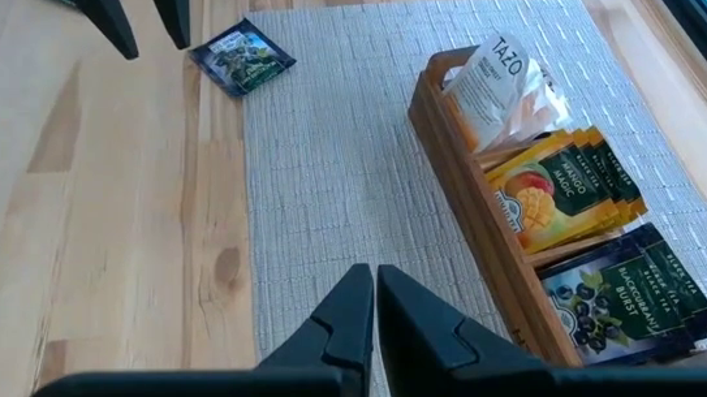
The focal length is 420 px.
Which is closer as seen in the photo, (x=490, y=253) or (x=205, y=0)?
(x=490, y=253)

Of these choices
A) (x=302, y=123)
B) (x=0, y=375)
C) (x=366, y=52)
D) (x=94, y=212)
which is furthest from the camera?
(x=366, y=52)

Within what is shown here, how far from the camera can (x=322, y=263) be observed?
294 mm

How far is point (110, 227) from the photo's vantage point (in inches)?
11.45

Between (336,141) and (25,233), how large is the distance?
0.23m

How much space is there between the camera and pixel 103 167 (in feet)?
1.03

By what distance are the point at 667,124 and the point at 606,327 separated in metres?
0.24

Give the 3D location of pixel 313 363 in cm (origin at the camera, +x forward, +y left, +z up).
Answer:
(5.9, 0.6, -2.3)

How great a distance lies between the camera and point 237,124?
34.3 centimetres

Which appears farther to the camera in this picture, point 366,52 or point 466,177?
point 366,52

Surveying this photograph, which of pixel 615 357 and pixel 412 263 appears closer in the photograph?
pixel 615 357

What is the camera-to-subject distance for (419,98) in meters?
0.34

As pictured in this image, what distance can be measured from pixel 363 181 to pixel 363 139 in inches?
1.55

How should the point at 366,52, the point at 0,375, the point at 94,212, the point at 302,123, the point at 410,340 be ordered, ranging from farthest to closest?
the point at 366,52
the point at 302,123
the point at 94,212
the point at 0,375
the point at 410,340

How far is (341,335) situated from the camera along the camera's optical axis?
67mm

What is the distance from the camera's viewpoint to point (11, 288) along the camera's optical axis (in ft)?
0.86

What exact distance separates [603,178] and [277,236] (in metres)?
0.22

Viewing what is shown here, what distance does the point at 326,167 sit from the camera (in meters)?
0.33

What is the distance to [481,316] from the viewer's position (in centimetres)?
28.8

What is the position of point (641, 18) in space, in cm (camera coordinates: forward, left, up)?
(46.0, -30.5, 19.1)

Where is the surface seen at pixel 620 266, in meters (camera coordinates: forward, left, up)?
(0.258, -0.161, -0.041)

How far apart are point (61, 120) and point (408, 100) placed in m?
0.28

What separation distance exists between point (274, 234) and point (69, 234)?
0.463 feet
